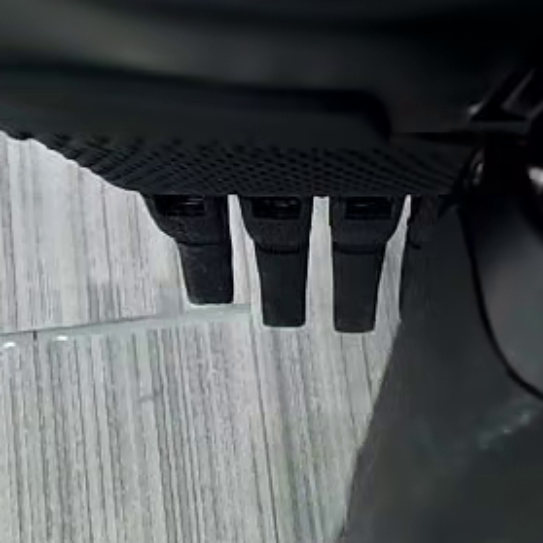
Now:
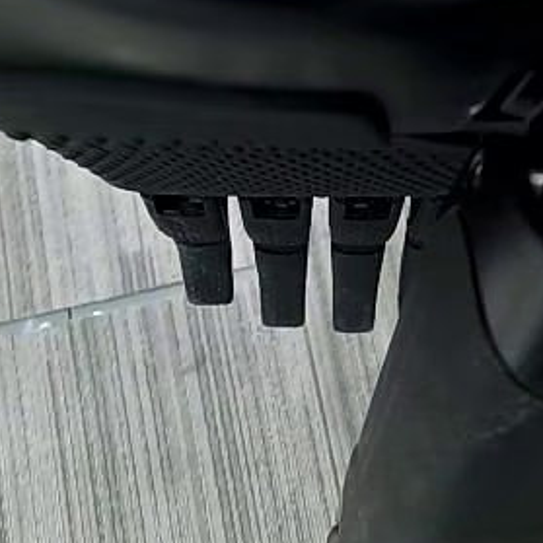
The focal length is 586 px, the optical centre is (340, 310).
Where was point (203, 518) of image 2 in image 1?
[149, 537]
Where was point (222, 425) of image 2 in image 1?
[174, 452]
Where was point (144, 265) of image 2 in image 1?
[112, 297]
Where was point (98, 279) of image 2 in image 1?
[65, 305]
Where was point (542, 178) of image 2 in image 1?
on the gripper
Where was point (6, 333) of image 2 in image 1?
out of view
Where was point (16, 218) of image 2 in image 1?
out of view
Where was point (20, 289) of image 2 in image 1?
out of view
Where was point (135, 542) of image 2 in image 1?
out of view
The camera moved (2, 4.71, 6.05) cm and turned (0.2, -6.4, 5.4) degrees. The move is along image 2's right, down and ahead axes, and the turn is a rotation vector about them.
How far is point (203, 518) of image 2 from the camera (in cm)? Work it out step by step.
Same point in image 1: (149, 537)
Lens distortion: small
With the camera's turn undone = (149, 537) rotated by (-0.2, 6.4, -5.4) degrees = (240, 547)
Disparity in x = 240 - 203 = 37 px
Pixels from centre = 240 - 340 = -100 px
Depth = (focal length × move right - pixels from centre × move ahead) / disparity = (586 × 2 - (-100) × 6.05) / 37 = (1172 - (-605)) / 37 = 1777 / 37 = 48.0 cm
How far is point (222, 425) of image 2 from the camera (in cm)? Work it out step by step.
Same point in image 1: (174, 452)
Lens distortion: small
With the camera's turn undone = (174, 452) rotated by (-0.2, 6.4, -5.4) degrees = (256, 462)
Disparity in y = 462 - 425 = 37 px
Pixels from centre = 462 - 310 = 152 px
Depth = (focal length × move down - pixels from centre × move ahead) / disparity = (586 × 4.71 - 152 × 6.05) / 37 = (2760.06 - 919.6) / 37 = 1840.46 / 37 = 49.7 cm
